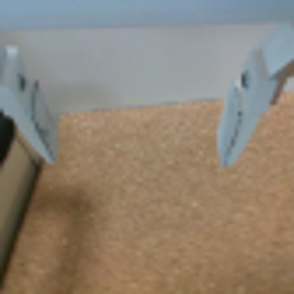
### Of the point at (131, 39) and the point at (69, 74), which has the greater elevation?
the point at (131, 39)

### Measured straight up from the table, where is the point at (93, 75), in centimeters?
5.7 cm

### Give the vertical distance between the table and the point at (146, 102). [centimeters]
0.0 cm

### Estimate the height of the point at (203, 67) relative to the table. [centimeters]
4.9 cm

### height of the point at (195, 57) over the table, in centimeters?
6.3 cm

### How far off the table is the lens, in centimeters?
34.1 cm

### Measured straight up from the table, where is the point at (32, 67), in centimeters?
8.0 cm

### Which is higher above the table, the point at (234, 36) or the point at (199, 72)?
the point at (234, 36)

